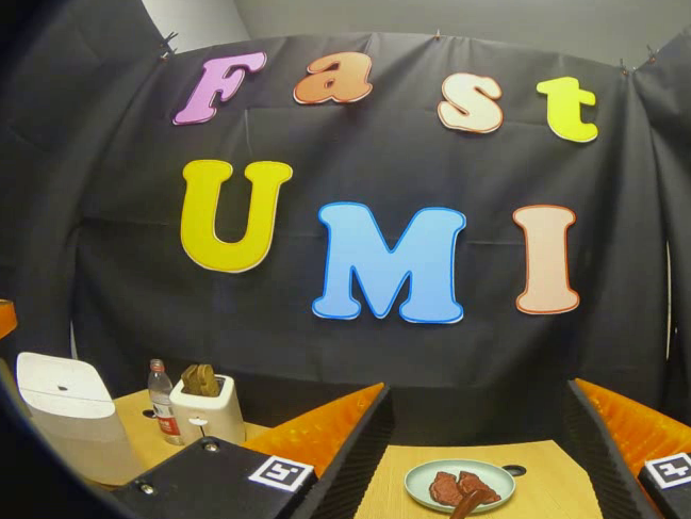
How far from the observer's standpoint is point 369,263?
33.46 inches

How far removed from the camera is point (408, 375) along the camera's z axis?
0.788 m

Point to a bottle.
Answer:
(163, 401)

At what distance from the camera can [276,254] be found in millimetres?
886

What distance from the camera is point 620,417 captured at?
81mm

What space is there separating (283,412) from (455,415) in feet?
1.451

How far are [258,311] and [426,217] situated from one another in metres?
0.513

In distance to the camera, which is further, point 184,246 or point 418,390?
point 184,246

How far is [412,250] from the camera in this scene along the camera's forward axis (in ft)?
2.739

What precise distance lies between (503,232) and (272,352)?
0.690 m

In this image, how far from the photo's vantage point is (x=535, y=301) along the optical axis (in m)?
0.746

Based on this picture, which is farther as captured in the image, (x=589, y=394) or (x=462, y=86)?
(x=462, y=86)

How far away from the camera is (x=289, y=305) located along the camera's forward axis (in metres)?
0.866

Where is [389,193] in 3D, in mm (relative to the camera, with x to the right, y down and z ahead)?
(108, -191, 867)

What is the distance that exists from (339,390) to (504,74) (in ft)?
3.829

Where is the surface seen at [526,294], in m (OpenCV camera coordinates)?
(0.436, 0.104, 0.754)

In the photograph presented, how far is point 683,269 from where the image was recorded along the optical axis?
505mm

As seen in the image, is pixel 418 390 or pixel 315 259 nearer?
pixel 418 390
